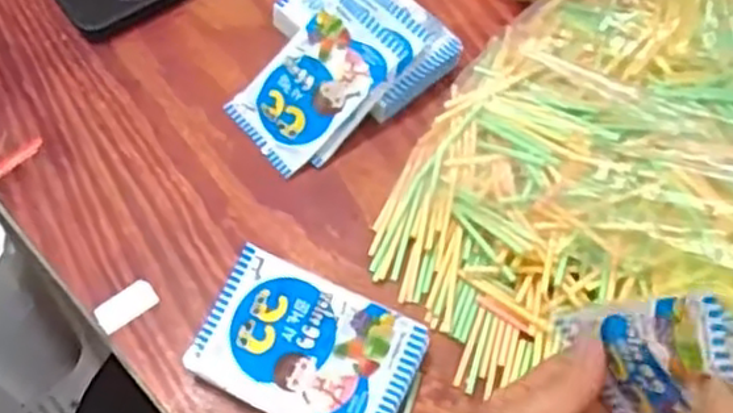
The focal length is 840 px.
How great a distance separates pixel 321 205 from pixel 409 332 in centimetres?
9.9

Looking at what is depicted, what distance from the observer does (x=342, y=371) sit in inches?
17.00

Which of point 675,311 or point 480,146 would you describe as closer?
point 675,311

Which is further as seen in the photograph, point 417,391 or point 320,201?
point 320,201

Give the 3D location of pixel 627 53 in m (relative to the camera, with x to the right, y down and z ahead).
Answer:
(0.149, -0.088, 0.483)

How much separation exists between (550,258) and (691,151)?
0.096 meters

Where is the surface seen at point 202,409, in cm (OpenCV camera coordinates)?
(-8.6, 10.6, 44.1)

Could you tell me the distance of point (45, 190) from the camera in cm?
49.0

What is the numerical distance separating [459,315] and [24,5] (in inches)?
13.80

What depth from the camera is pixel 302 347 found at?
0.437 meters

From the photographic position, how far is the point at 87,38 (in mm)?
539

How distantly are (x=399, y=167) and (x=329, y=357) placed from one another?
13.2 centimetres

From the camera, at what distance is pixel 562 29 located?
50.9 cm

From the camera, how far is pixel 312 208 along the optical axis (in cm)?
49.5

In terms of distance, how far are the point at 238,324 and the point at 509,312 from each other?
14.7 cm

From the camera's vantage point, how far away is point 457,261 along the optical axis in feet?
1.573

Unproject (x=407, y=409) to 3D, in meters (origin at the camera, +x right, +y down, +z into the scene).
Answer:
(0.021, 0.106, 0.446)

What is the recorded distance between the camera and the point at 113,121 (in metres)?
0.516

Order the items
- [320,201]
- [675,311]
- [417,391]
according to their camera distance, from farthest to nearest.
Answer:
1. [320,201]
2. [417,391]
3. [675,311]

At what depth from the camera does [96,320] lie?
0.459 m

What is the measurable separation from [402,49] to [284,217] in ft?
0.396

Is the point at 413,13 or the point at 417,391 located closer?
the point at 417,391

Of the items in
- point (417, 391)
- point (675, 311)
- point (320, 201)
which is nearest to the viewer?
point (675, 311)
